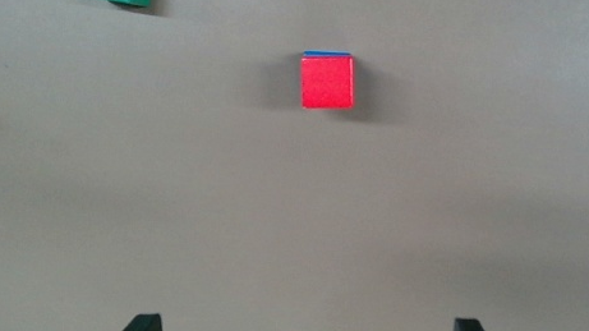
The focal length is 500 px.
Operator: I'm wondering whether the red block is less wide than 7 centimetres. Answer yes or no.
Robot: Yes.
Operator: Guess how far the red block is from the lens. Use cm. A rough figure will do. Write numbers in words.
Robot: Forty-seven centimetres.
